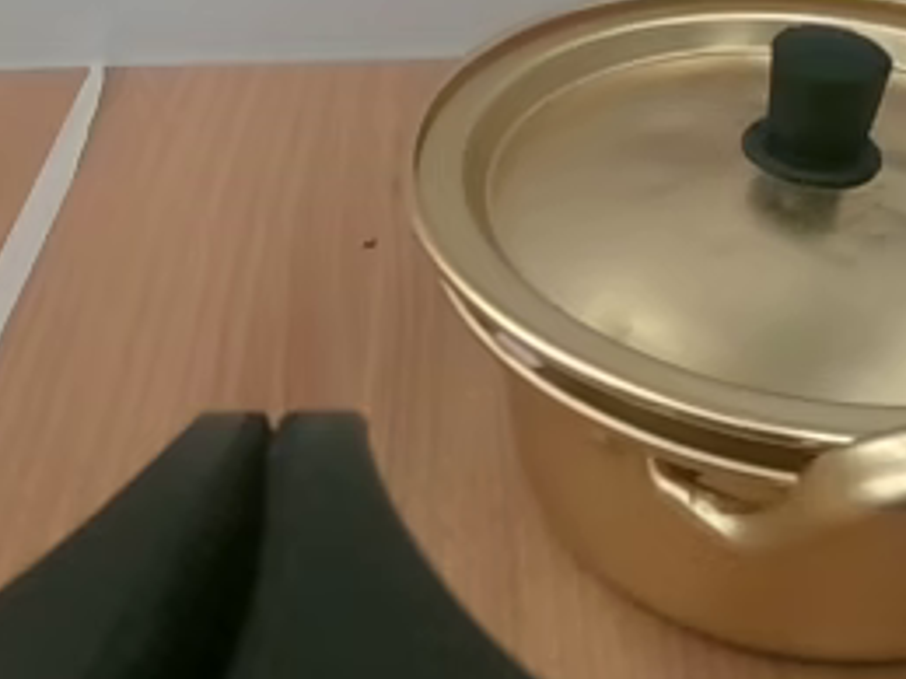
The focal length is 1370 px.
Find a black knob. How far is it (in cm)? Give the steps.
Pixel: (823, 82)
Edge pixels: (806, 184), (832, 29)
Span in pixels = sqrt((832 - 806)^2 + (184 - 29)^2) = 157 px
Actual span ≈ 3.2 cm
Distance from the camera = focal length * actual span / span in pixels = 1370 * 3.2 / 157 = 27.9 cm
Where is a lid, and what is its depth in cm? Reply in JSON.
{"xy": [764, 211], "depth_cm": 26.8}
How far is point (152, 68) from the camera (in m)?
0.506
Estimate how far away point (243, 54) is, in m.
0.506
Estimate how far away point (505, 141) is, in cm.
30.9
